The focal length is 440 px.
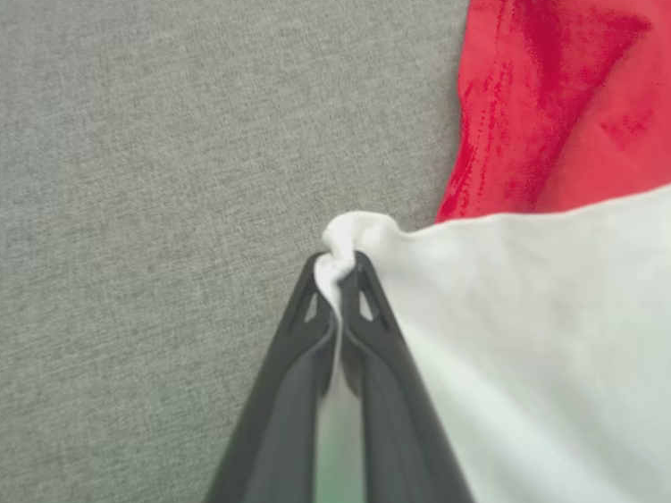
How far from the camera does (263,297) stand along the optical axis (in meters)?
0.13

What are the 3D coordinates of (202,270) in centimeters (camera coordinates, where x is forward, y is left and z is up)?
(13.7, 4.2, -0.6)

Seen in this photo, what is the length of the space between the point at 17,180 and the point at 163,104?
0.06 meters

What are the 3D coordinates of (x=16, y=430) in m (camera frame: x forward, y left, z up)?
(0.123, 0.093, -0.052)

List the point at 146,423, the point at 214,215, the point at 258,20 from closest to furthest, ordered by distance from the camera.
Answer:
1. the point at 146,423
2. the point at 214,215
3. the point at 258,20

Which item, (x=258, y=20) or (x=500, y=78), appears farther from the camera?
(x=258, y=20)

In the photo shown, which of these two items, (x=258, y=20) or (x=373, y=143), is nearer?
(x=373, y=143)

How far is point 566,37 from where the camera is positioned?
15.3 cm

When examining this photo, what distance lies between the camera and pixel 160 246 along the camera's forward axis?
0.461ft

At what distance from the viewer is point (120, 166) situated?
151mm

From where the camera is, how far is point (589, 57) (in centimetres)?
14.8

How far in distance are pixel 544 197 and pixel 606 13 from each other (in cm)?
7.2

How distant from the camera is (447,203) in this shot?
0.14m

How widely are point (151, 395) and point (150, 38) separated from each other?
14.0 centimetres

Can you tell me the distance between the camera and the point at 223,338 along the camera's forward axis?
13.0 centimetres

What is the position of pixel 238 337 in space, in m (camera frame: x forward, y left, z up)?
(0.130, 0.029, -0.026)

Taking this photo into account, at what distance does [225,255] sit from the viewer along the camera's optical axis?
13.9 centimetres

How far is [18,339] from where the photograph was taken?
0.432 feet

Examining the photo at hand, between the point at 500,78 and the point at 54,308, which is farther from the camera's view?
the point at 500,78

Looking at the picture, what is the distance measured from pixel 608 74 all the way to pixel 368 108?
0.08 m

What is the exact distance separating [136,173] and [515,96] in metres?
0.14

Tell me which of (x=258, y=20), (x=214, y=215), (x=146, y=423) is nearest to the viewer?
(x=146, y=423)

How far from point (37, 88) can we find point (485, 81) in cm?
17.3
